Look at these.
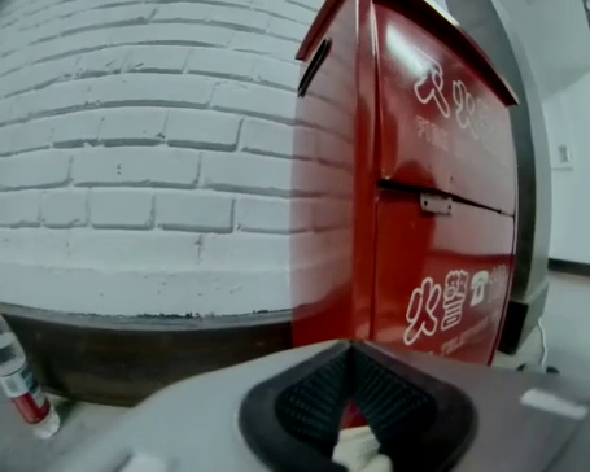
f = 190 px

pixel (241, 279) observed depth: 0.315 m
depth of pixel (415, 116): 0.111 m
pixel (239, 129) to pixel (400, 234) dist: 0.300 m
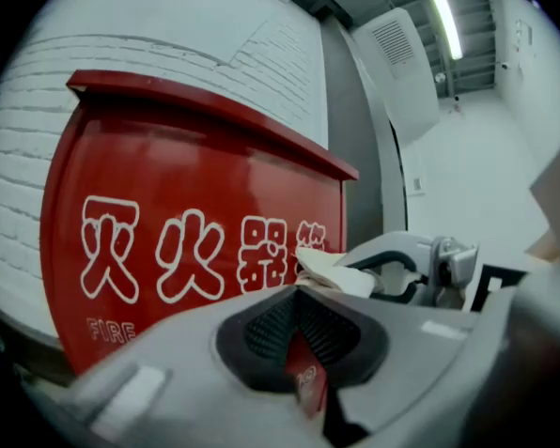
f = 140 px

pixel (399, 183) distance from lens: 0.513 m
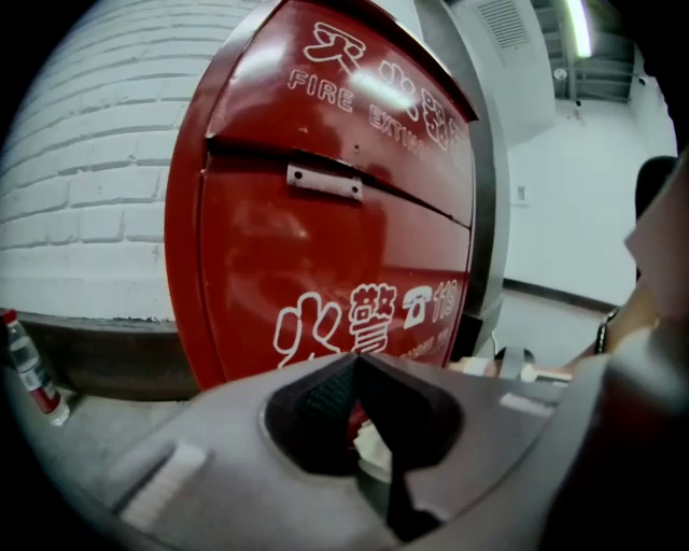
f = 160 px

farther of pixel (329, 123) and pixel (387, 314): pixel (387, 314)
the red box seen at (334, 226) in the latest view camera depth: 0.088 m
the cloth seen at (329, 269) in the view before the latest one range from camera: 0.138 m
